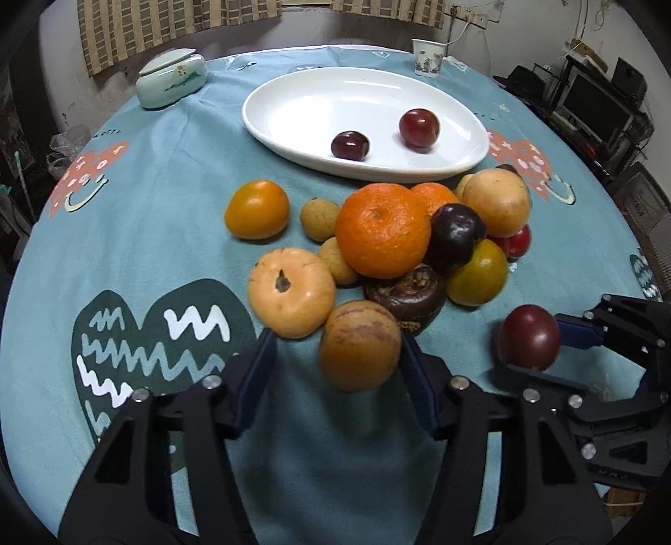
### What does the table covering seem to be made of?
Fabric, probably cloth

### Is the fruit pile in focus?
Yes, the fruit pile looks reasonably sharp and clear.

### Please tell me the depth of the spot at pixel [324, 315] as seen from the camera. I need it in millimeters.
roughly 118mm

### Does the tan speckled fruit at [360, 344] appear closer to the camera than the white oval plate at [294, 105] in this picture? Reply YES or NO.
YES

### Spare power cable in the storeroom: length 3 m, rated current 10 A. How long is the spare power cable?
The spare power cable is 3 m long.

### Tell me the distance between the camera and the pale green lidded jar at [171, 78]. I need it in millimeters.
roughly 263mm

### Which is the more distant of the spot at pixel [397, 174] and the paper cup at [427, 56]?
the paper cup at [427, 56]

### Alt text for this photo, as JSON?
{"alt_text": "Black gripper fingers near a pile of assorted fruit on a blue tablecloth, with a white plate behind"}

